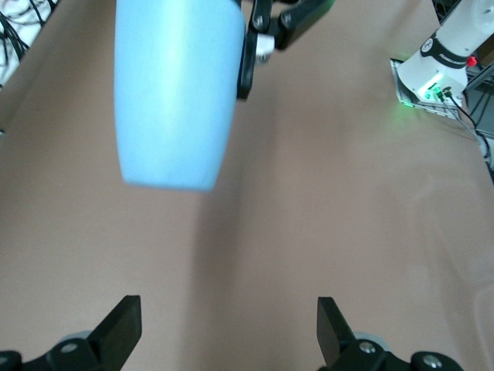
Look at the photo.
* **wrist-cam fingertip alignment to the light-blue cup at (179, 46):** 1.1 inches to the left / 5.6 inches up
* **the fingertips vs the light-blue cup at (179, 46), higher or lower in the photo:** lower
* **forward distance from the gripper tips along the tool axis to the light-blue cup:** 0.6 inches
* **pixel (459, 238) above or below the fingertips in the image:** above
